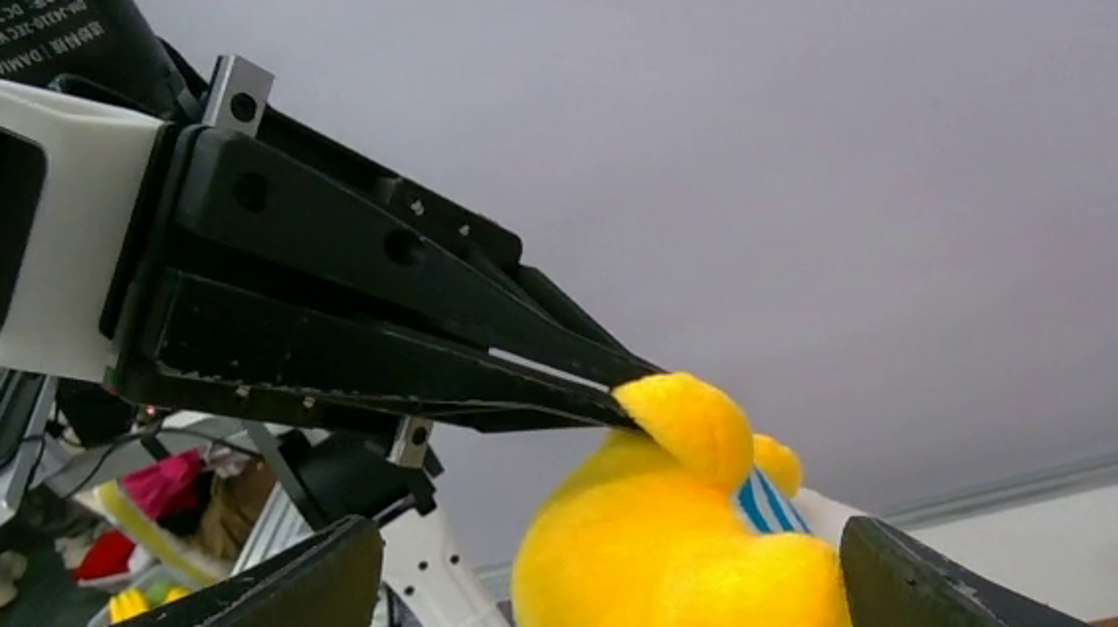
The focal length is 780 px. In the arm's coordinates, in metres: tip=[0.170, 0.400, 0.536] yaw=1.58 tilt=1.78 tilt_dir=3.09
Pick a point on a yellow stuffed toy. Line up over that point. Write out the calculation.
Yellow stuffed toy: pixel (679, 596)
Where the gripper would land: (644, 611)
Error right in the image ≈ 0.008 m
Error up in the image ≈ 0.000 m
Image right, in the arm's axes = (cos(yaw), sin(yaw)) = (cos(1.58), sin(1.58)) = (-0.009, 1.000)
Image up, in the arm's axes = (-sin(yaw), cos(yaw)) = (-1.000, -0.009)
Move = error right * image right + error up * image up = 0.008 * (-0.009, 1.000) + 0.000 * (-1.000, -0.009) = (0.000, 0.008) m
New position = tip + move = (0.170, 0.400) + (0.000, 0.008) = (0.170, 0.408) m
Length of the move = sqrt(0.000^2 + 0.008^2) = 0.008 m
Lined up to begin with (within 0.02 m)? 0.008 < 0.02, so yes
